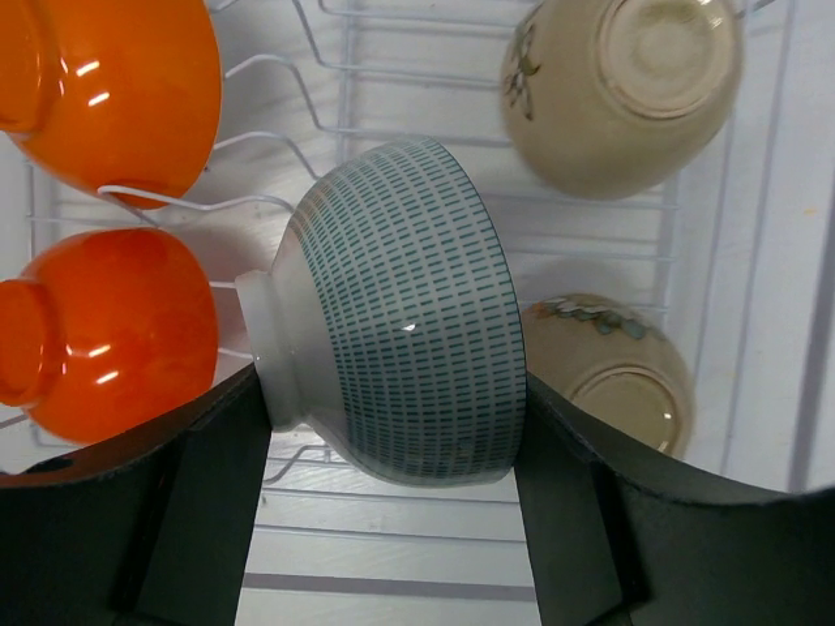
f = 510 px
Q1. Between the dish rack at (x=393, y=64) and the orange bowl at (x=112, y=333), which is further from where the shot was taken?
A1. The dish rack.

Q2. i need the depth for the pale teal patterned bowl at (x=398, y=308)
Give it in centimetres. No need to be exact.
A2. ~12 cm.

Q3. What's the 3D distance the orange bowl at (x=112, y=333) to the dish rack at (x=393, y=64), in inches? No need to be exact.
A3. ~8 in.

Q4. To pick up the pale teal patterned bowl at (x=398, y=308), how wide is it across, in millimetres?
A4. ~65 mm.

